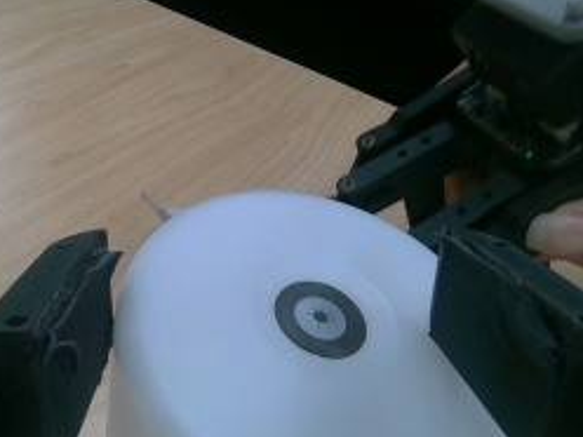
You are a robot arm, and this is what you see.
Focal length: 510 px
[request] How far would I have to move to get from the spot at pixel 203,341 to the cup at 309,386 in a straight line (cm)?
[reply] approx 1.8 cm
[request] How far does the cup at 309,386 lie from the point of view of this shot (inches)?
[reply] The cup at 309,386 sits about 3.1 in away.
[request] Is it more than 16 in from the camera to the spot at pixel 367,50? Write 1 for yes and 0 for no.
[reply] 1
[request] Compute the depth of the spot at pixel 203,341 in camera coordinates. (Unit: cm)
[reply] The camera is 8.0 cm from the spot at pixel 203,341.
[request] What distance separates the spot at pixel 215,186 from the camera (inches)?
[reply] 12.8 in, roughly.
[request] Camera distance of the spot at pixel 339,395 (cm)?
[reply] Its depth is about 8.0 cm.
